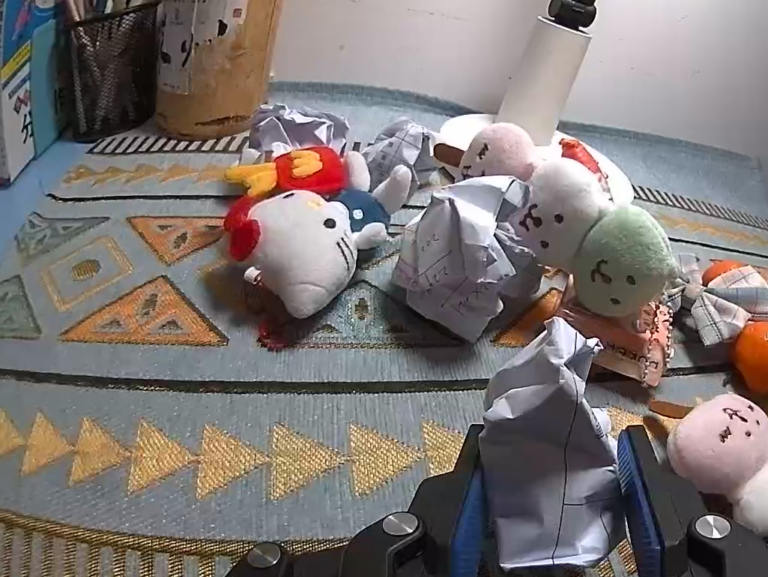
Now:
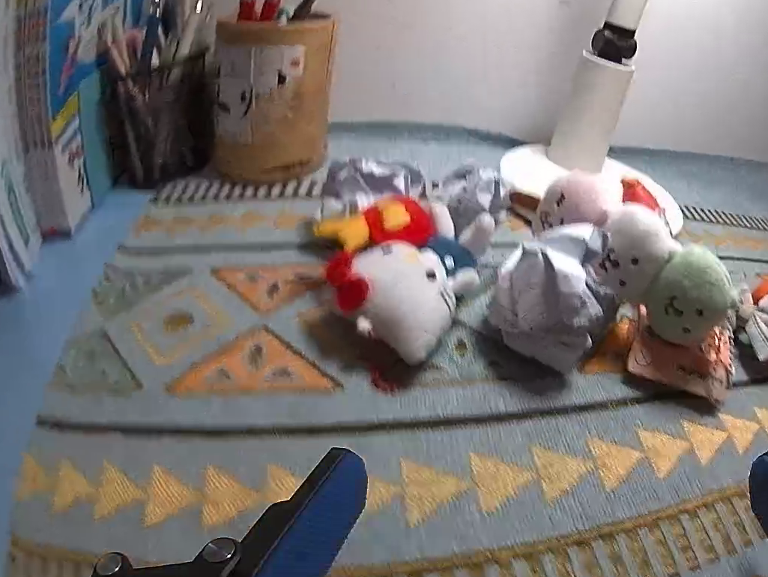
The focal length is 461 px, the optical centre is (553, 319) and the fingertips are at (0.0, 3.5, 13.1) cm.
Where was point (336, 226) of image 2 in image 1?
[245, 171]
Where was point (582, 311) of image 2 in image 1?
[489, 267]
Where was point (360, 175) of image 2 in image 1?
[281, 122]
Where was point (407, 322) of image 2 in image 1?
[298, 273]
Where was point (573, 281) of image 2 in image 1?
[480, 232]
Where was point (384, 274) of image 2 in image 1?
[279, 220]
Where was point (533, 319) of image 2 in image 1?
[435, 275]
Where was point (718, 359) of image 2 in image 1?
[654, 339]
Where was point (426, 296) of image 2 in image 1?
[322, 245]
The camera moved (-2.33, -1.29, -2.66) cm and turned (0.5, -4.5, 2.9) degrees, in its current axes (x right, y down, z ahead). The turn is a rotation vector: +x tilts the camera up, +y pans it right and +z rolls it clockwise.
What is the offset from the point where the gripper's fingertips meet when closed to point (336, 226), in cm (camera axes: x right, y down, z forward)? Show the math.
Match in image 1: (245, 171)
Lens distortion: too large to triangulate
Depth ≈ 20.5 cm
Right of the camera ≈ -10.6 cm
Down from the camera ≈ -4.6 cm
From the fingertips = (right, down, depth) - fingertips = (-10.6, -4.6, 20.5) - (0.0, 3.5, 13.1) = (-10.6, -8.1, 7.4) cm
Between the fingers? no
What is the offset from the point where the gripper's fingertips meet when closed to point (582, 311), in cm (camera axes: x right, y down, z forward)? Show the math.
Match in image 1: (489, 267)
Lens distortion: small
With the camera's turn undone = (489, 267) rotated by (-0.5, 4.5, -2.9) degrees = (523, 274)
Disparity in x = 523 - 582 = -59 px
Pixels from centre = 523 - 553 = -30 px
Depth = (focal length * move right - pixels from centre * move ahead) / disparity = (461 * (-2.33) - (-30) * (-2.66)) / (-59) = (-1074.13 - 79.8) / (-59) = -1153.93 / (-59) = 19.6 cm
Right of the camera = (x - centre x) * depth / focal length = (582 - 553) * 19.6 / 461 = 1.2 cm
Down from the camera = (y - centre y) * depth / focal length = (311 - 319) * 19.6 / 461 = -0.3 cm
From the fingertips = (right, down, depth) - fingertips = (1.2, -0.3, 19.6) - (0.0, 3.5, 13.1) = (1.2, -3.8, 6.5) cm
Between the fingers? no
